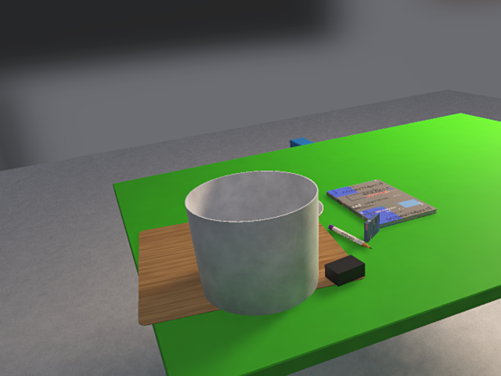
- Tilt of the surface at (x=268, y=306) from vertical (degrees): 3 degrees
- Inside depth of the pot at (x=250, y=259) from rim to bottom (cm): 17 centimeters
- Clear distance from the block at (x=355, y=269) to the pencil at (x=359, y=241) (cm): 7 centimeters
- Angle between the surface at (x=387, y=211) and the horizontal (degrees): 0 degrees
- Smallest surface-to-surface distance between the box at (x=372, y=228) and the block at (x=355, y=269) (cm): 10 centimeters
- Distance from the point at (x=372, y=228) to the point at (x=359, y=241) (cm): 4 centimeters
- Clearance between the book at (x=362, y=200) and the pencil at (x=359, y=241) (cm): 7 centimeters
